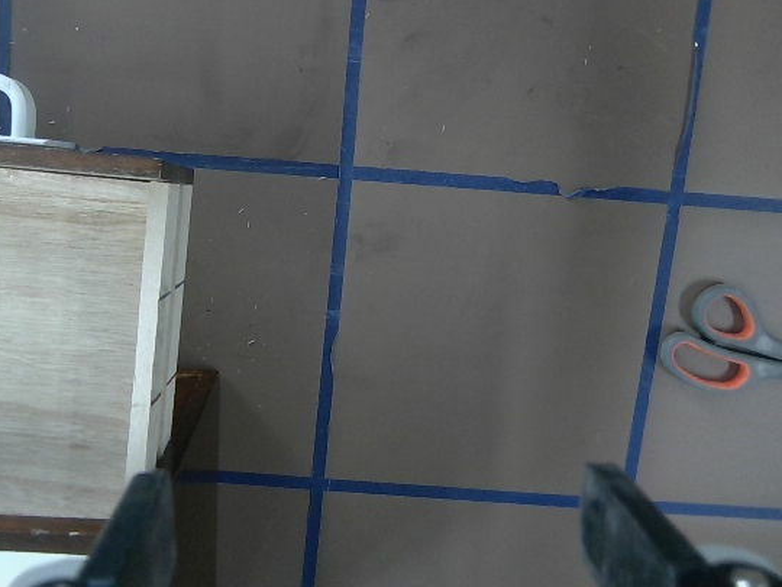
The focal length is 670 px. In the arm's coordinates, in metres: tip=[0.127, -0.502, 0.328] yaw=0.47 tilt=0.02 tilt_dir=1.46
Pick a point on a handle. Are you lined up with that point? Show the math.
Handle: at (747, 336)
Where the gripper would land: (337, 280)
Error right in the picture ≈ 0.299 m
Error up in the picture ≈ -0.050 m
Picture right, in the arm's axes = (cos(yaw), sin(yaw)) = (cos(0.47), sin(0.47)) = (0.892, 0.453)
Picture up, in the arm's axes = (-sin(yaw), cos(yaw)) = (-0.453, 0.892)
Move = error right × picture right + error up × picture up = 0.299 × (0.892, 0.453) + (-0.050) × (-0.453, 0.892) = (0.289, 0.091) m
Goal = tip + move = (0.127, -0.502) + (0.289, 0.091) = (0.416, -0.411) m
Distance to move = √(0.289² + 0.091²) = 0.303 m
Lined up (within 0.02 m)? 0.303 ≥ 0.02, so no
